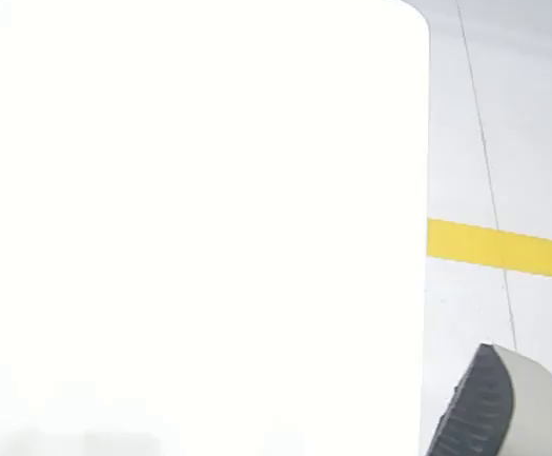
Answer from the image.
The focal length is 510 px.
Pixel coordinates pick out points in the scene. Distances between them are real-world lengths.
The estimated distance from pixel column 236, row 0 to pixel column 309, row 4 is 0.05 m.
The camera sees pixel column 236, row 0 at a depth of 0.38 m.
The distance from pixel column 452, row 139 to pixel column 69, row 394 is 1.18 m.
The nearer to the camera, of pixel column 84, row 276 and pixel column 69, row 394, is pixel column 69, row 394.
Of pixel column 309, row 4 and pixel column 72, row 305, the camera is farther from pixel column 309, row 4.
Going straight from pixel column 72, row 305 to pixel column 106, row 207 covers 0.06 m.
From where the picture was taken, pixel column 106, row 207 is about 0.27 m away.
